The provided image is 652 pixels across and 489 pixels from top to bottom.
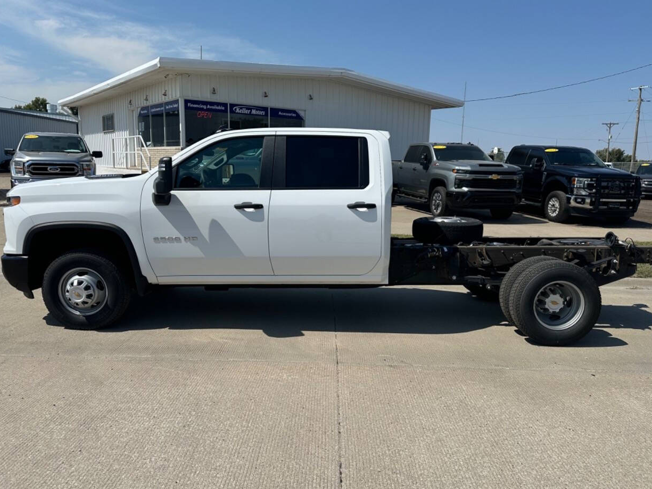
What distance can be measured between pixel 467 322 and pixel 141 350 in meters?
3.40

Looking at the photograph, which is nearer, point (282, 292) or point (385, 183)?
point (385, 183)

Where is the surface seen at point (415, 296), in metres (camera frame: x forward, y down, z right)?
(6.98, 0.68, 1.18)

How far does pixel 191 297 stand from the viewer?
21.8ft

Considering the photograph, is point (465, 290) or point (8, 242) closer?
point (8, 242)

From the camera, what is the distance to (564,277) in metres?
4.96

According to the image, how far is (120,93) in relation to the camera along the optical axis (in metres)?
21.4

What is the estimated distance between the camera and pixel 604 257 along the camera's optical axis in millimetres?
5384

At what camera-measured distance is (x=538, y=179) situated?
1476 centimetres

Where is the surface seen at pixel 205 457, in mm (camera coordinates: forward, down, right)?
(3165, 1263, -717)

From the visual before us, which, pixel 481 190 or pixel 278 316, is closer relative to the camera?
pixel 278 316

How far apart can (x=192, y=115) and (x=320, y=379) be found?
46.9 feet

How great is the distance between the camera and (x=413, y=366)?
4.57 m

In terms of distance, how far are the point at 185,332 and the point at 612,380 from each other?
389 cm

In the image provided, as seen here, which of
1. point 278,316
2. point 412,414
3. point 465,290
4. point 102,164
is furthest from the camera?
point 102,164

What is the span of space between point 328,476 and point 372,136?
10.8 feet

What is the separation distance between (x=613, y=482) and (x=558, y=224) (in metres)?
11.9

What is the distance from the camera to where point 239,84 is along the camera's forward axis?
17461 mm

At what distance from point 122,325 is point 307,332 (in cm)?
192

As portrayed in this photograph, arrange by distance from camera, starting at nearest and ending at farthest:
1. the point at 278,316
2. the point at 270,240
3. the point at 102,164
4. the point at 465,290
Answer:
the point at 270,240 < the point at 278,316 < the point at 465,290 < the point at 102,164

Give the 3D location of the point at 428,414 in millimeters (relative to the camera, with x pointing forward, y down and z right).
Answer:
(3738, 1189, 715)

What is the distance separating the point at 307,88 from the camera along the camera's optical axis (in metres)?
18.5

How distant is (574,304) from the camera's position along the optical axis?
16.8 ft
